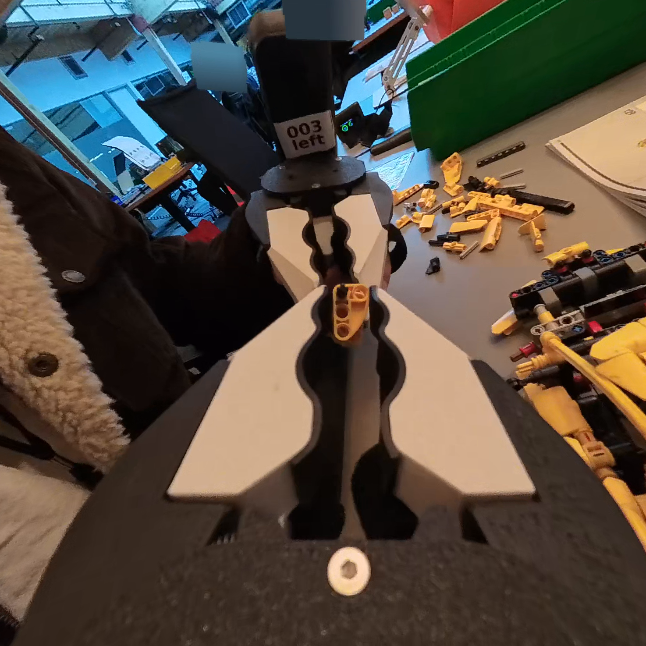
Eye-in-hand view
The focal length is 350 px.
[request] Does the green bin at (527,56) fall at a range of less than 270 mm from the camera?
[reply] no
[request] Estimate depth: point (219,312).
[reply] 42.8 cm or so.
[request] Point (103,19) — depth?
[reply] That's 537.3 cm.
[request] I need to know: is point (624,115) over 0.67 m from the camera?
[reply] no
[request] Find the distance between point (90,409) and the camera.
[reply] Around 24.4 cm.
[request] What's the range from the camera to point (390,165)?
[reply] Looks like 59.5 cm.
